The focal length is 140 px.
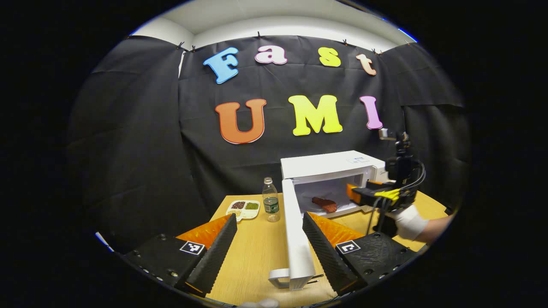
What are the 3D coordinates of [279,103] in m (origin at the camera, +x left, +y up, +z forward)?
(-0.041, 0.374, 0.801)

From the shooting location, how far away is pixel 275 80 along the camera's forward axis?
2.540 ft

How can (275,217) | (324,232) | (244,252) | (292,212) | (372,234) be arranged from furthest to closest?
1. (275,217)
2. (244,252)
3. (292,212)
4. (324,232)
5. (372,234)

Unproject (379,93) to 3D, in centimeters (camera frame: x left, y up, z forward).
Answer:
(-85.0, 56.6, 73.2)

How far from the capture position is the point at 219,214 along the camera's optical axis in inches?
22.24

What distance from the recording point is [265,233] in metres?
0.45

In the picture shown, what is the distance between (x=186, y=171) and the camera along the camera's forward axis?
73.1 cm

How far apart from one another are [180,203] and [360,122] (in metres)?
1.36

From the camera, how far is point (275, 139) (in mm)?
816

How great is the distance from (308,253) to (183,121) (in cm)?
94.9

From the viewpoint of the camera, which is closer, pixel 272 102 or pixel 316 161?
pixel 316 161

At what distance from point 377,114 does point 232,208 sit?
1.22 metres

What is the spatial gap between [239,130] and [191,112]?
36.3 cm

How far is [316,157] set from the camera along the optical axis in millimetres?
613

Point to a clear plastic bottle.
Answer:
(270,205)

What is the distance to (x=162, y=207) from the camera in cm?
54.3

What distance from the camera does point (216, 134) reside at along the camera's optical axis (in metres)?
0.77

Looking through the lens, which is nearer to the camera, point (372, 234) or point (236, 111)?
point (372, 234)
